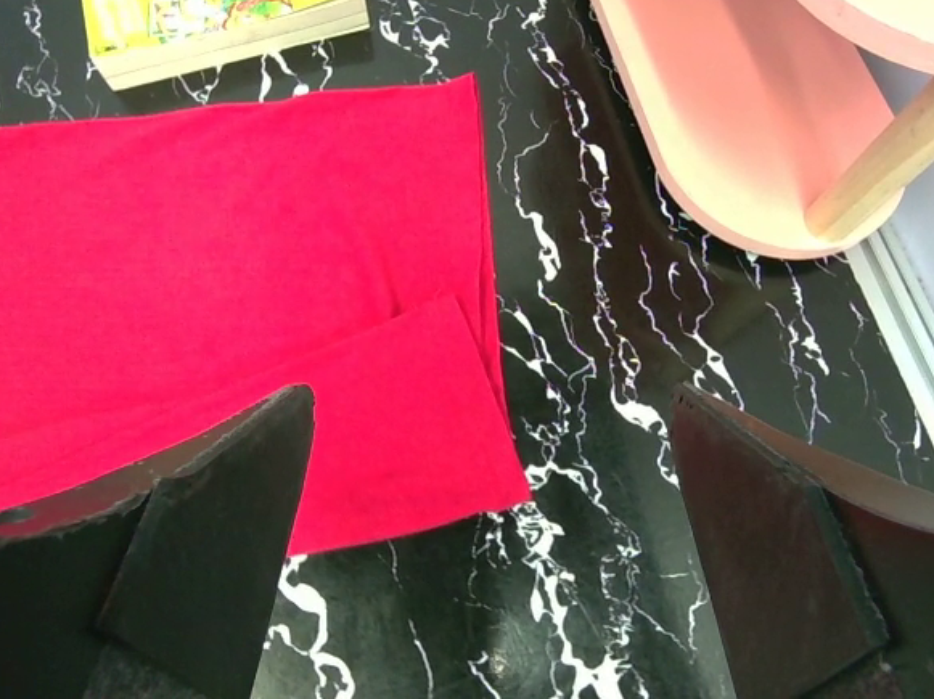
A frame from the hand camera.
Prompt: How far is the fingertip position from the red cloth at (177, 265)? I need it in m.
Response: 0.336 metres

